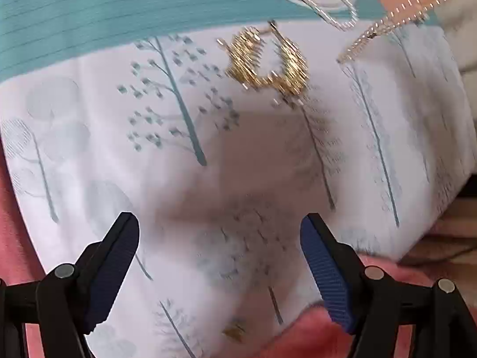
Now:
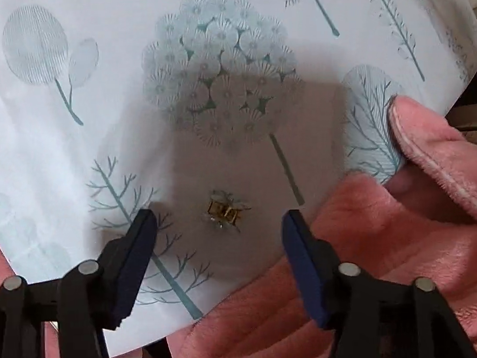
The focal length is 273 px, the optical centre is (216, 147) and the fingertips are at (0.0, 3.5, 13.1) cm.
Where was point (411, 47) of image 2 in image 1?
[395, 199]
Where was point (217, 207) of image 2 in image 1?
[230, 331]
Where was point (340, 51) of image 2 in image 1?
[332, 222]
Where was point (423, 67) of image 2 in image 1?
[401, 214]
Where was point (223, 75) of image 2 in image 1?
[246, 252]
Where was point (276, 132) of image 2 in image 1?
[272, 285]
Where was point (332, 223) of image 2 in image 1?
[296, 339]
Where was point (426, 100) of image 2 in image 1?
[395, 242]
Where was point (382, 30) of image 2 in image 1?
[373, 191]
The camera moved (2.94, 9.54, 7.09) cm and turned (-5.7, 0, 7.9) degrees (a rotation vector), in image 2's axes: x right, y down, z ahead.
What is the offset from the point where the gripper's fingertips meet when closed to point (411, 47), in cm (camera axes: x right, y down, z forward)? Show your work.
In image 1: (395, 199)
Lens distortion: too large to triangulate
Depth ≈ 18.8 cm
Right of the camera ≈ 17.6 cm
Down from the camera ≈ -9.0 cm
Offset = (right, down, depth) - fingertips = (17.6, -9.0, 18.8) - (0.0, 3.5, 13.1) = (17.6, -12.5, 5.7) cm
Would closing now pinch that exact spot? no
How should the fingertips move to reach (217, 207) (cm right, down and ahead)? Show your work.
In image 1: (230, 331)
Lens distortion: too large to triangulate
Depth ≈ 13.4 cm
Right of the camera = (x - centre x) · depth / focal length = (217 - 216) · 13.4 / 273 = 0.0 cm
Down from the camera = (y - centre y) · depth / focal length = (207 - 147) · 13.4 / 273 = 2.9 cm
Offset = (right, down, depth) - fingertips = (0.0, 2.9, 13.4) - (0.0, 3.5, 13.1) = (0.0, -0.6, 0.3) cm
Would closing now pinch that exact spot? yes
